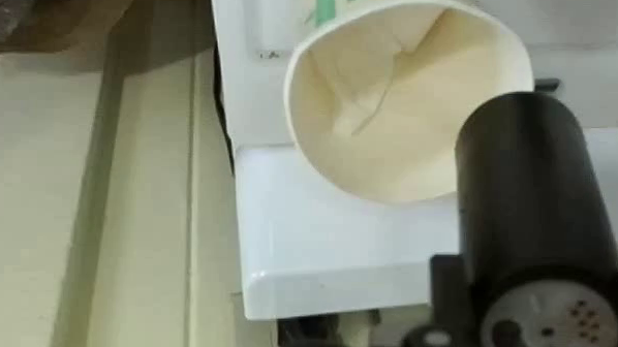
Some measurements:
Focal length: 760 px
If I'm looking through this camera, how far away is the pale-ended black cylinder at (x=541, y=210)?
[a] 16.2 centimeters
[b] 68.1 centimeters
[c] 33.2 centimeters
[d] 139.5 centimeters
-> a
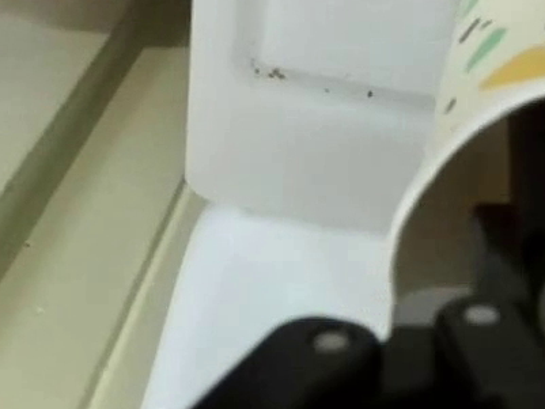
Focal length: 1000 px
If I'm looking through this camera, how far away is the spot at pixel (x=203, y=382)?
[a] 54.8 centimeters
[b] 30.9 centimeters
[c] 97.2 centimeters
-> b
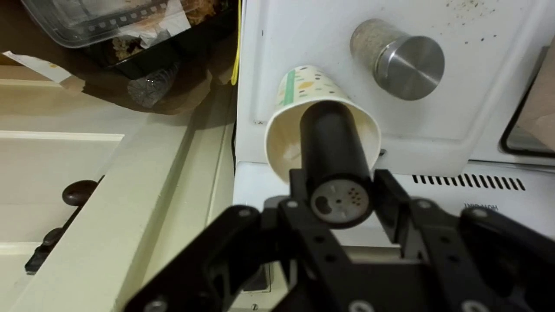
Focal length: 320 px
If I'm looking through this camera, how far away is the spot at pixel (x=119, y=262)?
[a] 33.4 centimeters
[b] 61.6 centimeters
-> a
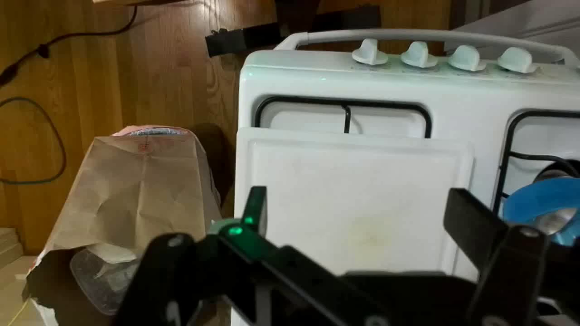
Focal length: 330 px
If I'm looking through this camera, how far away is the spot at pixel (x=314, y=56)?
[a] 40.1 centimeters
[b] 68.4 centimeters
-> a
